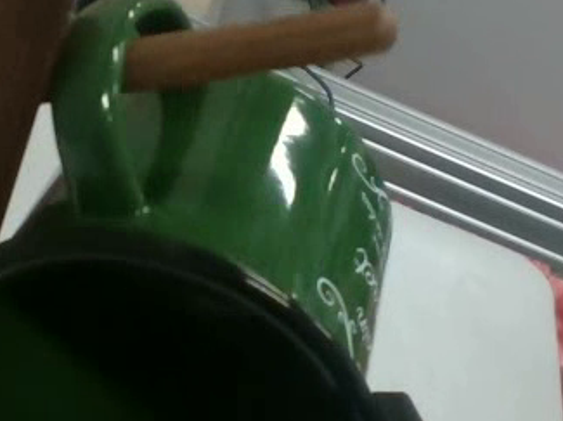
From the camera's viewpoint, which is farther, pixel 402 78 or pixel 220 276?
pixel 402 78

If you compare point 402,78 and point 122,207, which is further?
point 402,78

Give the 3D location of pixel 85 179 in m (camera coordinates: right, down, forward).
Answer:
(-0.029, -0.005, 0.154)

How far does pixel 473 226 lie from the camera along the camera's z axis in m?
0.921

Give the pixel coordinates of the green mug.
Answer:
(269, 191)

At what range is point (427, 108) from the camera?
1.131m

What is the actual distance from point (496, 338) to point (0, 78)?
53.3 cm

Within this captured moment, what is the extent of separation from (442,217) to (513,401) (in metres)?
0.321

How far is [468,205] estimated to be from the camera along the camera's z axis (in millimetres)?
917

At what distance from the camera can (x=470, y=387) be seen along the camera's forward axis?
0.604m

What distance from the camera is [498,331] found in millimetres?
656

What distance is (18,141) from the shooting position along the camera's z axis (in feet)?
0.534

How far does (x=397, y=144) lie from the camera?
2.922 ft

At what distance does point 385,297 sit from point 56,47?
500 millimetres

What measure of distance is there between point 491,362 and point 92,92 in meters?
0.512

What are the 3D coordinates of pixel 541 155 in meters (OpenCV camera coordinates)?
(0.273, -0.058, 1.150)

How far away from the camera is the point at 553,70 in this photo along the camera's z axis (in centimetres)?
109.5
